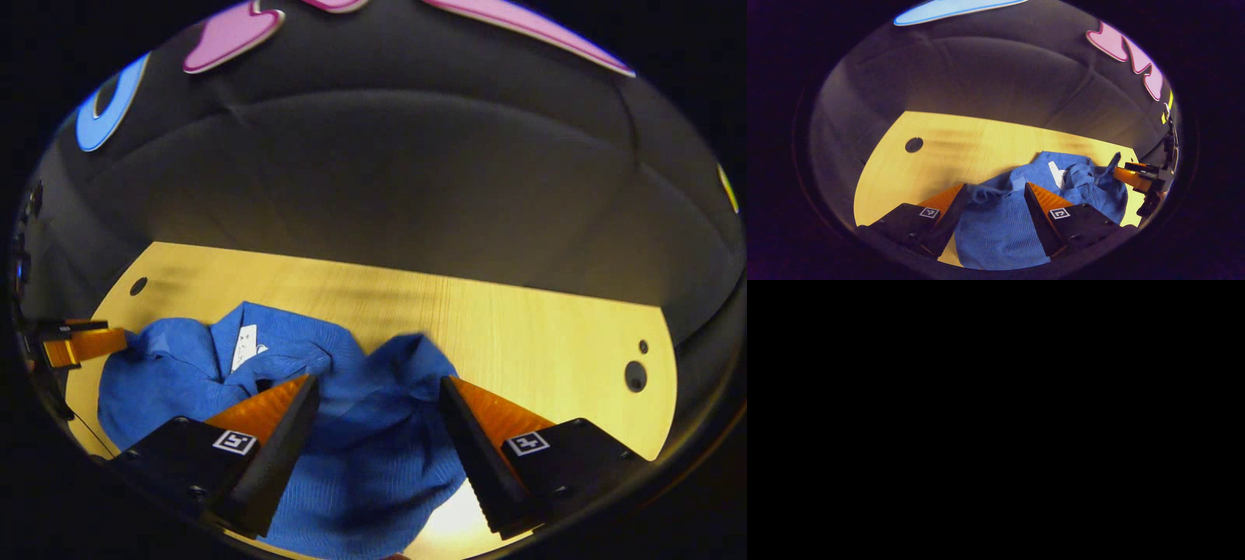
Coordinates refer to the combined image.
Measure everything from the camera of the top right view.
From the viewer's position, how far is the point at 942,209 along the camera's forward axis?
8.1cm

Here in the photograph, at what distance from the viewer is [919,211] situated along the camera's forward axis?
2.63 inches
